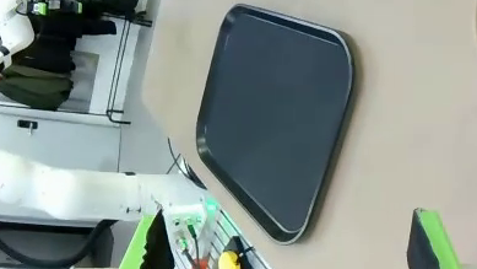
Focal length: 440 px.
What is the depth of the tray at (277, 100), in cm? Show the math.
Real size: about 26.4 cm
Edges: (247, 211), (297, 19)
Size in the image = sqrt((297 - 247)^2 + (211 - 19)^2) = 198 px
Distance from the camera = focal length * real size / size in the image = 440 * 26.4 / 198 = 58.7 cm
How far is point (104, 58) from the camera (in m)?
4.00
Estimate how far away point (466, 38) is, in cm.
35.8
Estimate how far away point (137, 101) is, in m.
3.94
